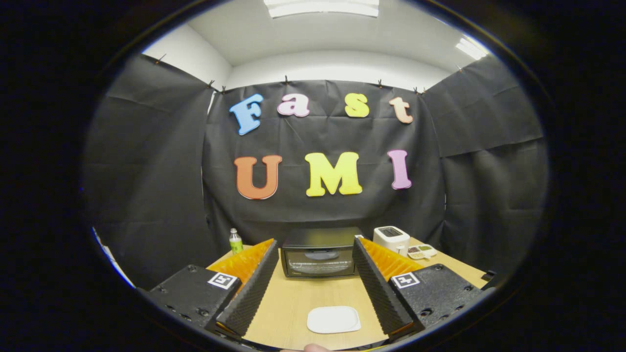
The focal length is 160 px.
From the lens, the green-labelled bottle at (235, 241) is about 62.1 cm away.
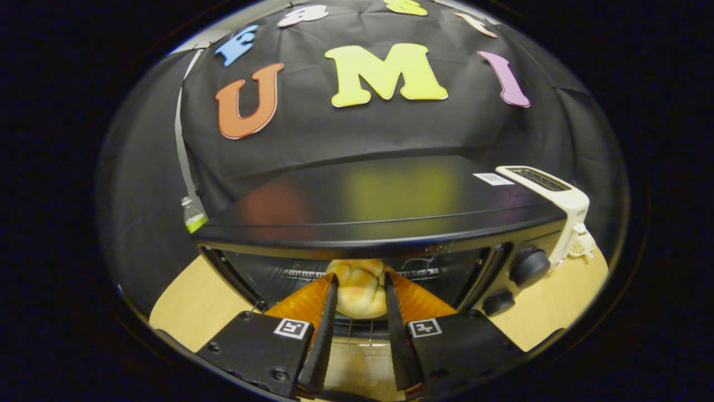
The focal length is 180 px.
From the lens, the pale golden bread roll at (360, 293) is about 12.1 cm away.
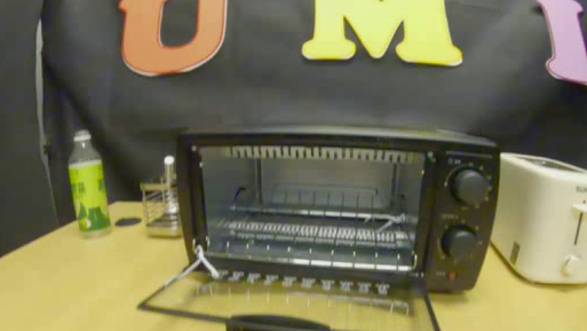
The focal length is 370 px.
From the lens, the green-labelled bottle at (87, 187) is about 56.5 cm away.
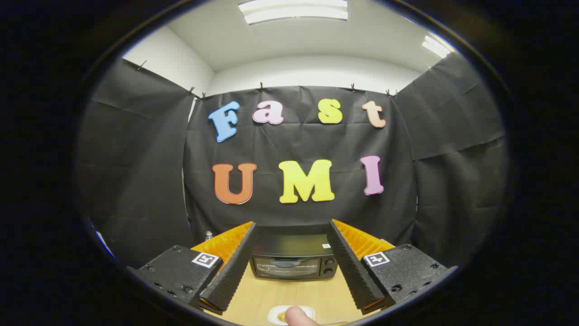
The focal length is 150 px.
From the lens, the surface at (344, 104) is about 107.8 cm away.
